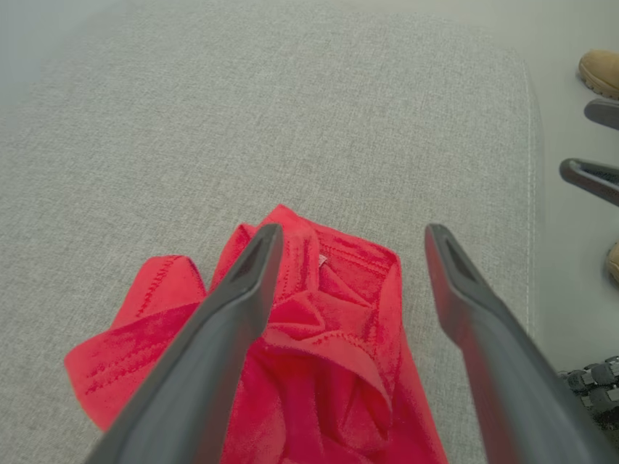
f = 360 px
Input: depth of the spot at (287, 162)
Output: Close to 24.6cm.
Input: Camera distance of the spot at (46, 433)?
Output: Close to 17.4cm.
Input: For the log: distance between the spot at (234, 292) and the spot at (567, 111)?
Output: Somewhere around 87.9cm.
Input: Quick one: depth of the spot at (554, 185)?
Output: Close to 59.9cm.
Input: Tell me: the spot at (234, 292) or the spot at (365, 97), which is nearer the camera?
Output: Should be the spot at (234, 292).
